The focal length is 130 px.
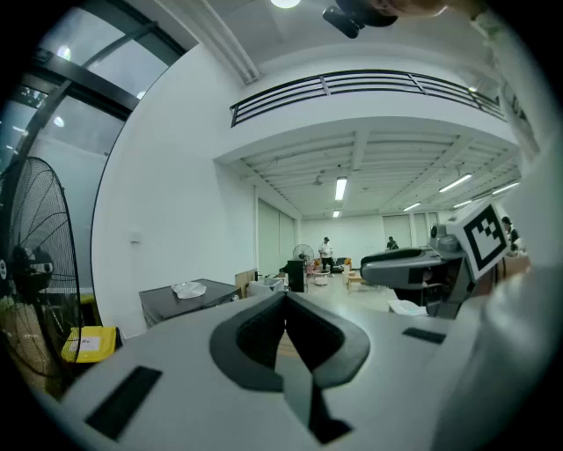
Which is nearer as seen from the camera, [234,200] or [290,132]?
[290,132]

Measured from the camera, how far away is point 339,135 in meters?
1.562

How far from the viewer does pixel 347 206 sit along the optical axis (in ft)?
15.734

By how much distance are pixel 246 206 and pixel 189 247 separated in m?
1.348

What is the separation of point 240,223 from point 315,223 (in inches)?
168.91

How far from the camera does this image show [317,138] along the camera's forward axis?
5.505 ft

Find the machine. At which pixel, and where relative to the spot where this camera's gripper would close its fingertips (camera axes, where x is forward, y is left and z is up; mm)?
(186,299), offset (551, 598, -391)

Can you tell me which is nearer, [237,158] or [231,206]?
[237,158]

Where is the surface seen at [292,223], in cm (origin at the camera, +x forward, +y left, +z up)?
(565.8, -48.1, 17.8)

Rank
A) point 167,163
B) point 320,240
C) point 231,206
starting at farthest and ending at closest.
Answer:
1. point 320,240
2. point 231,206
3. point 167,163

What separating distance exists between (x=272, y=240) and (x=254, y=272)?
1416mm

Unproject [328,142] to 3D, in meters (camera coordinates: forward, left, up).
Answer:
(1.729, -0.708, 1.279)

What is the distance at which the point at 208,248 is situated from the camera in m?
1.568

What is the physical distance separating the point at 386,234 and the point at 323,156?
16.107 feet

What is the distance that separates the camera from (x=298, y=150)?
1.946 metres

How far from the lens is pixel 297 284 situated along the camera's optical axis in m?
3.052

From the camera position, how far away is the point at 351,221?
5390 millimetres

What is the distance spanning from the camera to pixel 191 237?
1.341 m
